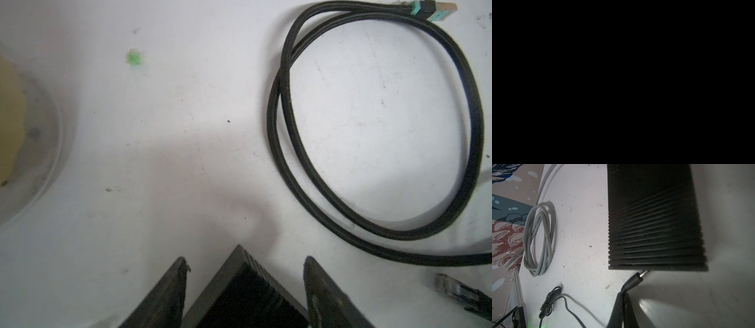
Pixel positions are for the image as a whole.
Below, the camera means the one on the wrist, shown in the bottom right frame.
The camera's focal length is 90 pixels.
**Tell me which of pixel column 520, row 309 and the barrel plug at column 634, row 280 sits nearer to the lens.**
The barrel plug at column 634, row 280

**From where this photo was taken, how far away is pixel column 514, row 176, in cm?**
Roughly 32.8 cm

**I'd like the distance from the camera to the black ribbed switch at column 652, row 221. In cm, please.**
Roughly 7.7 cm

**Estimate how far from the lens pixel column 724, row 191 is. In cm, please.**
Roughly 6.3 cm

